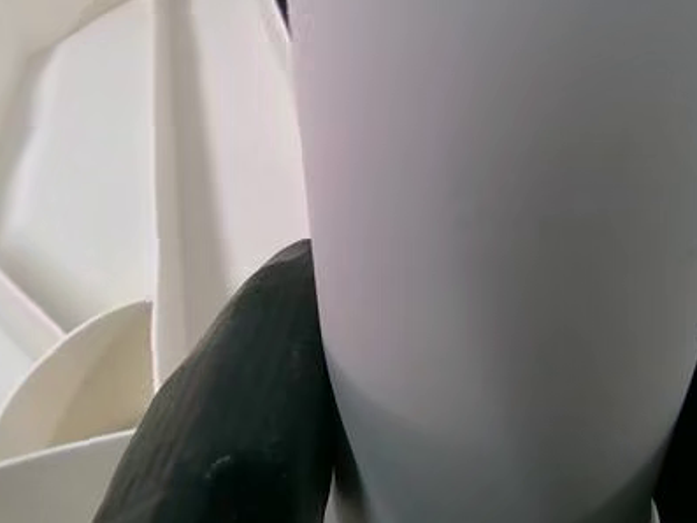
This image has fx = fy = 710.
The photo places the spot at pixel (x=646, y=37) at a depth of 44 mm.
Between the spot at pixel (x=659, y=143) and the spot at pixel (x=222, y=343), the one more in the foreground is the spot at pixel (x=659, y=143).
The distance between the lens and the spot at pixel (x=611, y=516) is 63 mm.
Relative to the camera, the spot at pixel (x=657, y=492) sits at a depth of 67 mm.
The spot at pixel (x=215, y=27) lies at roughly 358 mm from the camera.
